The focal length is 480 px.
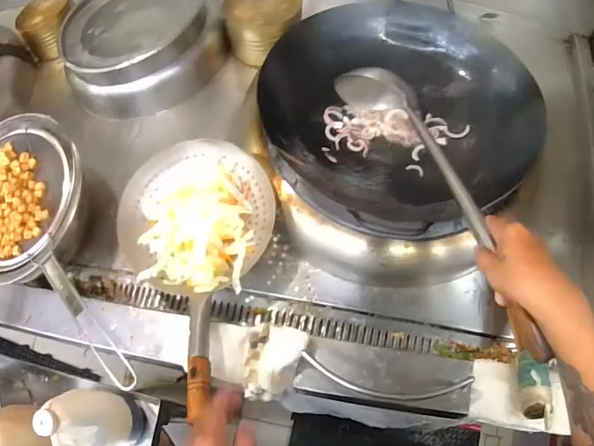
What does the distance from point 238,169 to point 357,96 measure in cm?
22.7

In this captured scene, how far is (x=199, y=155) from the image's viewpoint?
80.0cm

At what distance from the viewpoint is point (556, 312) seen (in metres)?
0.38

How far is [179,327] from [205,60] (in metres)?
0.55

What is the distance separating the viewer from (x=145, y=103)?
97.2 centimetres

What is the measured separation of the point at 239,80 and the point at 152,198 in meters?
0.34

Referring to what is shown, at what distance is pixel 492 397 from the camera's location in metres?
0.62

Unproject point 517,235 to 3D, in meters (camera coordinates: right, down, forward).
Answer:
(0.211, 0.006, 0.428)

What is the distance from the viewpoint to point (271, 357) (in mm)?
638

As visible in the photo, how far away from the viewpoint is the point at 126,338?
0.71 metres

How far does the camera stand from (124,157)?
3.108ft

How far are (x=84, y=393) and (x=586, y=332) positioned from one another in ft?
1.84

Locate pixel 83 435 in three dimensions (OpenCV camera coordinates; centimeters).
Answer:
(-27.0, 24.8, 50.4)

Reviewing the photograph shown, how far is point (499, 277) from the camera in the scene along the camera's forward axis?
42.6 centimetres

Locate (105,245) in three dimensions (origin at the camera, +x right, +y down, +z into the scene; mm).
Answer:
(-354, 30, 839)

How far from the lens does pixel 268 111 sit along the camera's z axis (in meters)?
0.74
